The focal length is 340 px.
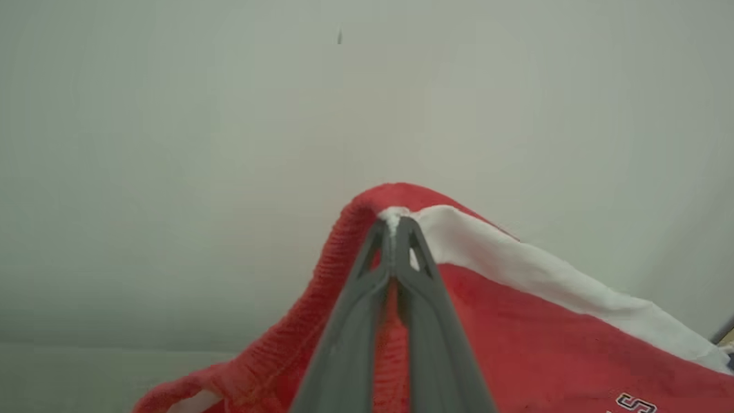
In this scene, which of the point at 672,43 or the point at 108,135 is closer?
the point at 108,135

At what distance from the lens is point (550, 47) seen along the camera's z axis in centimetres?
32.8

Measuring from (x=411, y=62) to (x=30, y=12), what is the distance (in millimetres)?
273

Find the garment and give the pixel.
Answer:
(567, 342)

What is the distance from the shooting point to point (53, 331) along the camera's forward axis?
32.3cm

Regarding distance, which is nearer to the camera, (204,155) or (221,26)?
(221,26)

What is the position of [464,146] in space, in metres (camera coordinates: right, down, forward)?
(0.103, -0.064, 0.352)

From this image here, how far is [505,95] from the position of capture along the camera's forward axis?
337 millimetres

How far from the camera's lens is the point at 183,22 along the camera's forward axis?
0.237 meters

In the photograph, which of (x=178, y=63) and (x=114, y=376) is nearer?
(x=178, y=63)

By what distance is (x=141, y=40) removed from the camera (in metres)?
0.235

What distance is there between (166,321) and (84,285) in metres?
0.081

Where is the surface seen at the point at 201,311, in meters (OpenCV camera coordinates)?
(-0.171, 0.108, 0.358)

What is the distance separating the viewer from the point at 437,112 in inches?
12.75

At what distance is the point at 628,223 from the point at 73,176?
698 millimetres

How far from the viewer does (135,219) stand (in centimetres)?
29.4

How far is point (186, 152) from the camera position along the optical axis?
28.0 cm

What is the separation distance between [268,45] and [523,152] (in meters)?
0.291
